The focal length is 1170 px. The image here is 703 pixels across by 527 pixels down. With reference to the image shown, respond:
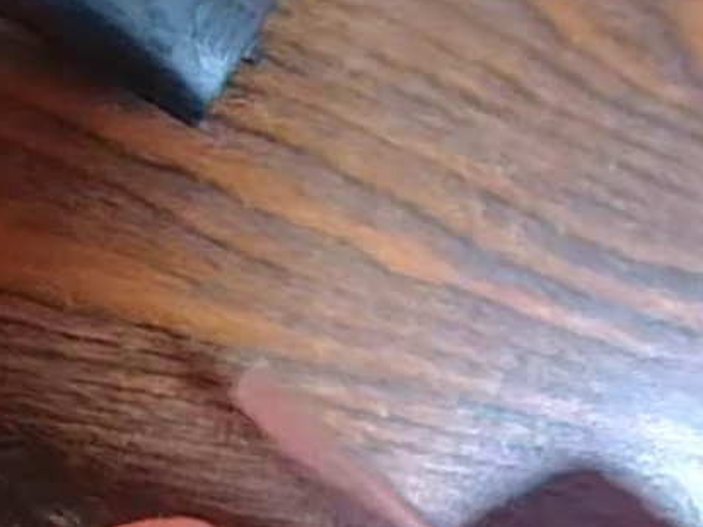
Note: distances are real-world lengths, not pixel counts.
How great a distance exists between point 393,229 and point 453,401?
0.102ft

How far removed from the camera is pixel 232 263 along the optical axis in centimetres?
20.2

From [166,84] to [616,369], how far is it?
0.297 feet

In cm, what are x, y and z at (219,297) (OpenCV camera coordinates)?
(-2.3, 0.6, 20.1)

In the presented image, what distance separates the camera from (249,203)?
0.665 feet

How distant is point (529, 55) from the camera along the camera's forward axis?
0.692 ft

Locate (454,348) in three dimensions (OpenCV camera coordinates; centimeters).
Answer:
(1.7, 1.5, 20.4)

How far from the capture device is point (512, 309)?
20.6 cm

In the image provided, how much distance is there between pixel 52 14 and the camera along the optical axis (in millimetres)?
197

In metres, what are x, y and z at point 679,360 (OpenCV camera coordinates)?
(0.054, 0.017, 0.207)

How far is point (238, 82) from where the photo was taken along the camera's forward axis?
205 mm

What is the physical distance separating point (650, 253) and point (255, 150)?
69 mm

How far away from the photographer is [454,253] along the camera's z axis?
20.6 centimetres

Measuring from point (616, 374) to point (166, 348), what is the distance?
76 millimetres

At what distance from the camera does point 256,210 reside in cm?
20.3

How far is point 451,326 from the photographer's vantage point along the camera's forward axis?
8.06 inches

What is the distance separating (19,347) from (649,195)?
0.11 meters

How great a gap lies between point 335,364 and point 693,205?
6.7 centimetres
